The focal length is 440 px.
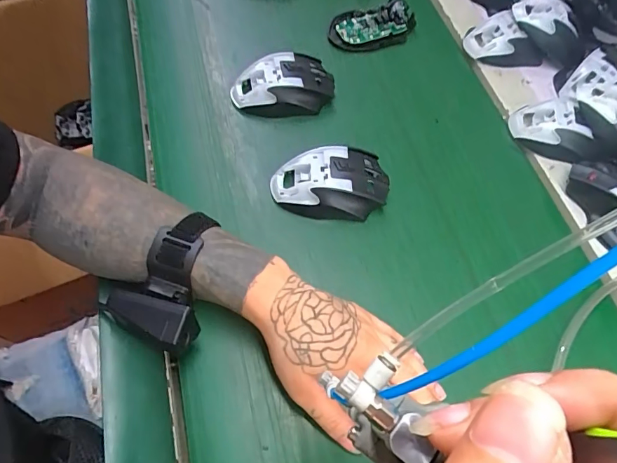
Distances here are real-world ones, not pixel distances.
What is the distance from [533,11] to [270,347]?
514 millimetres

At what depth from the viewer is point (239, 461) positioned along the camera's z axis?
1.085 ft

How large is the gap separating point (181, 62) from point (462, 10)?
15.48 inches

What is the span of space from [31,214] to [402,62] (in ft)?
1.46

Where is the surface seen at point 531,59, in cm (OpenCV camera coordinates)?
(27.9, -21.5, 55.6)

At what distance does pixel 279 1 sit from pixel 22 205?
0.45m

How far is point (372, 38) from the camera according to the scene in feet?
1.88

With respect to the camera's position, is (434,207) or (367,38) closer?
(434,207)

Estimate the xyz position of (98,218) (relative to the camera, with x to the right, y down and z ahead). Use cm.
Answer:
(-15.8, -1.0, 33.4)

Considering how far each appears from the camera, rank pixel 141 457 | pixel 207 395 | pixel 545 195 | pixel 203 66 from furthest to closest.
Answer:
pixel 203 66
pixel 545 195
pixel 207 395
pixel 141 457

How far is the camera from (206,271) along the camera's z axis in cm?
33.6

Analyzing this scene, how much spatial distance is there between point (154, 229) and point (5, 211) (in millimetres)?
103

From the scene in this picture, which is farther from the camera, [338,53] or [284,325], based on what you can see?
[338,53]

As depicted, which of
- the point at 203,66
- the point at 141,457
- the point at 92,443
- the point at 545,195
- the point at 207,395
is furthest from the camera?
the point at 203,66

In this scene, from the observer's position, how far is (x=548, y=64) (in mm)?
558

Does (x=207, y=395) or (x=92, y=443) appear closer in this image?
(x=207, y=395)

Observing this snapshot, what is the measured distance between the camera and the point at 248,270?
0.34 metres

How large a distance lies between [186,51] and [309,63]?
17.2 cm

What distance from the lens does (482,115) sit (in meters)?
0.51

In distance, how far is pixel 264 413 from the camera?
1.142 feet

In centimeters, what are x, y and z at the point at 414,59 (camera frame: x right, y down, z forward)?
(13.2, -21.4, 55.4)

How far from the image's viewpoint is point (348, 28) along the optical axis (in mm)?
571

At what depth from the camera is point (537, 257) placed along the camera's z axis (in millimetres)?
144
